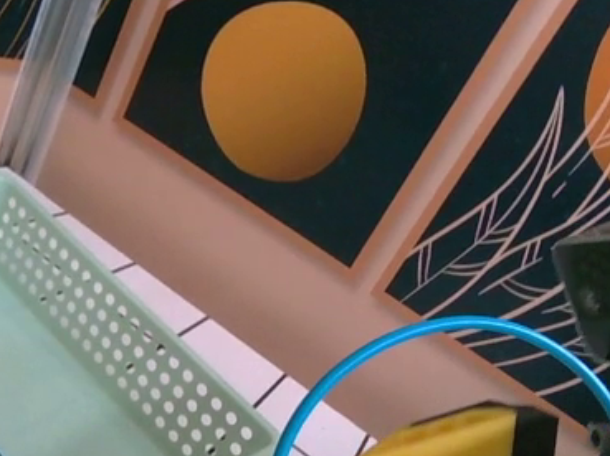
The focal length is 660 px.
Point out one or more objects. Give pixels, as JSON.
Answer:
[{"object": "blue cable", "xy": [462, 324]}]

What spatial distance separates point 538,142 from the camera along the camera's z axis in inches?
23.64

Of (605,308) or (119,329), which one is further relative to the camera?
(119,329)

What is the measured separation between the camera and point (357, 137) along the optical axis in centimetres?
65.4

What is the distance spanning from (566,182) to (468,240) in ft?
0.322

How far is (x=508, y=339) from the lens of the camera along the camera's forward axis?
0.634 meters

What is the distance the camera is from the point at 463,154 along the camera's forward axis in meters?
0.623

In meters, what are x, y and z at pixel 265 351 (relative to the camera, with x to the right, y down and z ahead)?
(-0.044, 0.136, 0.715)

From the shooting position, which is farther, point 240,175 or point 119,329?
point 240,175

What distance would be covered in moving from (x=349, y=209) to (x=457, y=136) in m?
0.124

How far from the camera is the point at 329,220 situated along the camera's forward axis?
0.677 metres

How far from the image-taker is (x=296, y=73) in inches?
26.13

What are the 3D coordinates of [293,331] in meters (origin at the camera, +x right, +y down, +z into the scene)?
(-0.013, 0.113, 0.710)

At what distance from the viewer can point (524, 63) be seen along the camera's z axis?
0.593 metres

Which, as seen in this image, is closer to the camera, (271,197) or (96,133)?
(271,197)

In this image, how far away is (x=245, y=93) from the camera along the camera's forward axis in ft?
2.249

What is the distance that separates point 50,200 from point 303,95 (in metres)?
0.309

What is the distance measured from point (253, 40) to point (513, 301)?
0.361 metres
